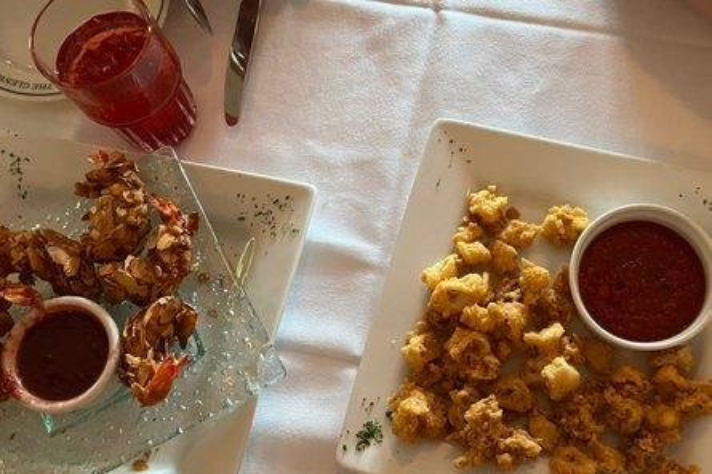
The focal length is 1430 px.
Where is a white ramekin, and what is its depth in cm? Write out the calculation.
Location: (36, 319)
Endpoints: (12, 394), (108, 313)
Apparent size = √((108 − 12)² + (394 − 313)²) = 126 px
True size ≈ 8.7 cm
Distance from the camera = focal length × true size / apparent size = 1430 × 8.7 / 126 = 98.7 cm
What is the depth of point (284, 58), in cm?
111.9
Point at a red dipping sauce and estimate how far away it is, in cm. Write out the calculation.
Location: (642, 281)
Endpoints: (581, 258), (703, 306)
Apparent size = √((703 − 581)² + (306 − 258)²) = 131 px
True size ≈ 8.8 cm
Distance from the camera = focal length × true size / apparent size = 1430 × 8.8 / 131 = 96.1 cm
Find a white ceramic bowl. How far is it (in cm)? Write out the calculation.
Location: (666, 221)
Endpoints: (637, 204), (653, 349)
Apparent size = √((653 − 637)² + (349 − 204)²) = 146 px
True size ≈ 9.9 cm
Distance from the camera = focal length × true size / apparent size = 1430 × 9.9 / 146 = 97.0 cm
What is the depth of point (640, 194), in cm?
99.7
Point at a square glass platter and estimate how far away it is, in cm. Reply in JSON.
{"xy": [117, 415], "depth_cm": 100.6}
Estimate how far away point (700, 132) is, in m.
1.04
